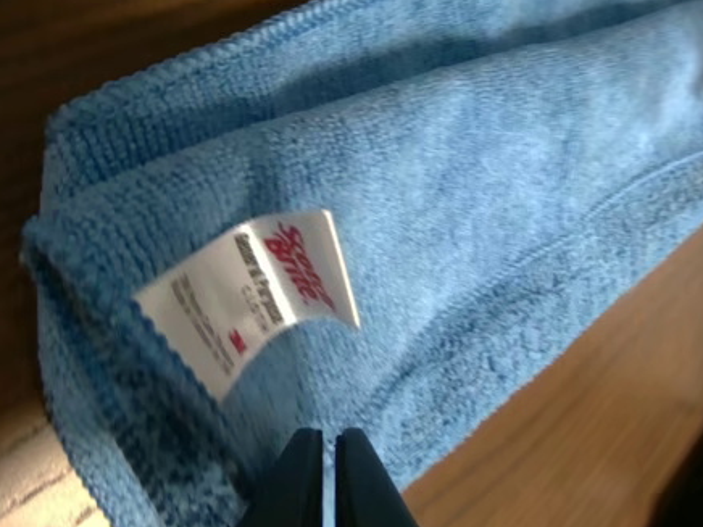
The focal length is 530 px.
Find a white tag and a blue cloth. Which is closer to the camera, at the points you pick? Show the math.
White tag: pixel (262, 282), depth ≈ 8.7 cm
Blue cloth: pixel (511, 116), depth ≈ 13.3 cm
Depths: 8.7 < 13.3
Closer to the camera: white tag
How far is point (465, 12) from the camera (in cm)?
14.0
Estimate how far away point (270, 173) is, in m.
0.094
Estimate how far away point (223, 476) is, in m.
0.094
